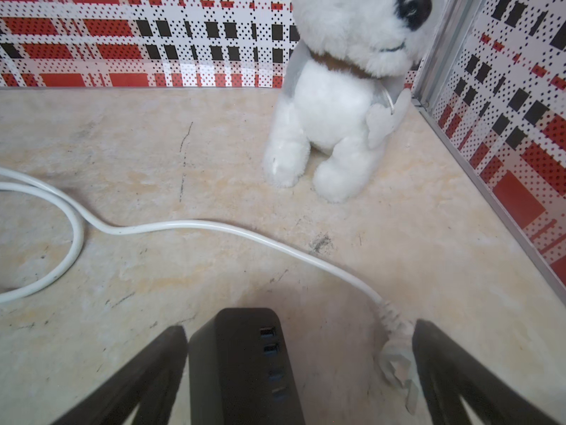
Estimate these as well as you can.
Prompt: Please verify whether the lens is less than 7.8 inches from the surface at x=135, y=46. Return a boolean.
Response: false

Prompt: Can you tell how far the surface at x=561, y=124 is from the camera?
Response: Roughly 243 millimetres from the viewpoint.

